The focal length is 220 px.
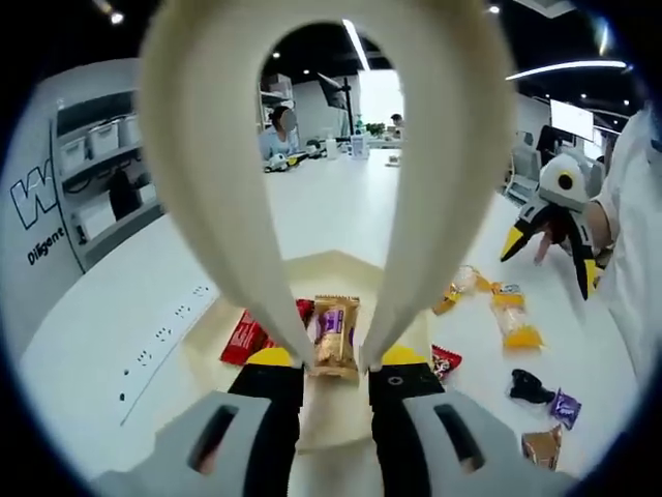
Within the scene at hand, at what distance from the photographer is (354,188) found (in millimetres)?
595

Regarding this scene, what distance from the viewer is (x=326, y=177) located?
76.2 centimetres

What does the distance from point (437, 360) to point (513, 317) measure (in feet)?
0.307

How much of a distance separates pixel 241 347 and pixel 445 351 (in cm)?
16.3

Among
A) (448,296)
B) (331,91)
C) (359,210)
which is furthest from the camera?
(331,91)

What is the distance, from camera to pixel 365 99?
3650 millimetres

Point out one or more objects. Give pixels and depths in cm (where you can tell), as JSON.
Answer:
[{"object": "shelving", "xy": [98, 171]}, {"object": "brown-wrapped snack", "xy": [336, 333], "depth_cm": 15.9}, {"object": "cream container", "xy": [233, 311]}, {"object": "white desk", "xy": [104, 332]}]

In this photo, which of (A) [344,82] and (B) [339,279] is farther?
(A) [344,82]

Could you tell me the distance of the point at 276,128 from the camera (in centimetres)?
186.6

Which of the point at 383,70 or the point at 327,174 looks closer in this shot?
the point at 327,174

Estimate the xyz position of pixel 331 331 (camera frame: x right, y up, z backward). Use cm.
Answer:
(-0.3, -6.5, -16.1)

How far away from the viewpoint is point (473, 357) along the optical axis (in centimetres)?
14.0

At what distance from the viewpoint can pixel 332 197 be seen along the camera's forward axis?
54.0cm

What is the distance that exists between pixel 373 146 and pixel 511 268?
3.122 metres

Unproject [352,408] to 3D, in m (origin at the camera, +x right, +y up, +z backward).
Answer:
(0.011, -0.109, -0.120)

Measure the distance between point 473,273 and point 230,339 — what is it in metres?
0.256

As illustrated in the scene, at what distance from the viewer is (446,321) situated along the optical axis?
0.181 meters

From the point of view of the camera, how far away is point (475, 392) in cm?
11.3
